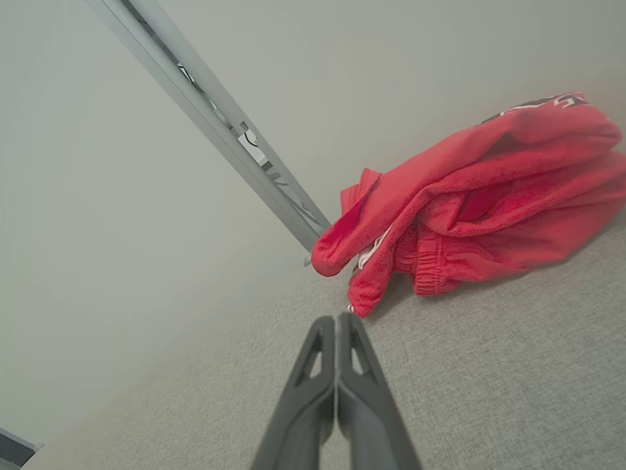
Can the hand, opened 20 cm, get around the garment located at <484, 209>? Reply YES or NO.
YES.
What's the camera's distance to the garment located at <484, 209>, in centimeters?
Roughly 23.7 cm.
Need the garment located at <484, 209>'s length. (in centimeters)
Roughly 19.5 cm.
